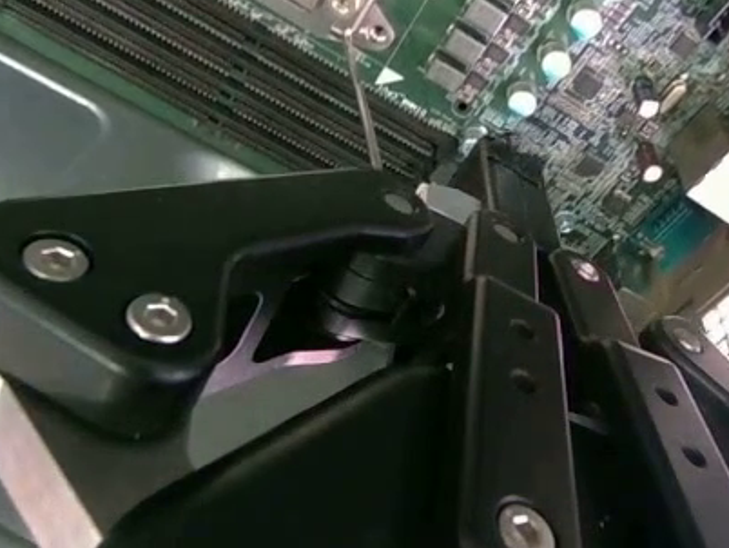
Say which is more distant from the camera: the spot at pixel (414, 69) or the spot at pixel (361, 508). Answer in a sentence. Measured from the camera, the farther of the spot at pixel (414, 69) and the spot at pixel (361, 508) is the spot at pixel (414, 69).
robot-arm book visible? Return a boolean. false
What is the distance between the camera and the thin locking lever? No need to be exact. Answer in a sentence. The distance between the lens and the thin locking lever is 21 centimetres.
